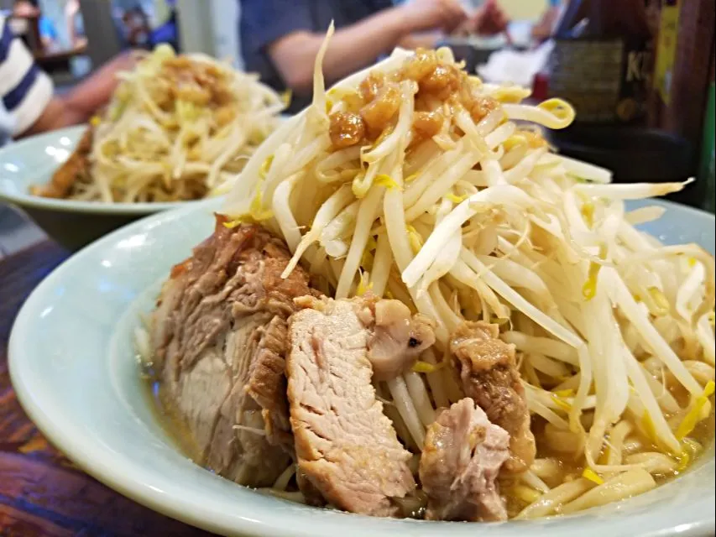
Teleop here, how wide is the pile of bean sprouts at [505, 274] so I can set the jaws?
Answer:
6.1 inches.
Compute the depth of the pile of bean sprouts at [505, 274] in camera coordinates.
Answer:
11.4 inches.
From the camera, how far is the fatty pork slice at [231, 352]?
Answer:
11.3 inches.
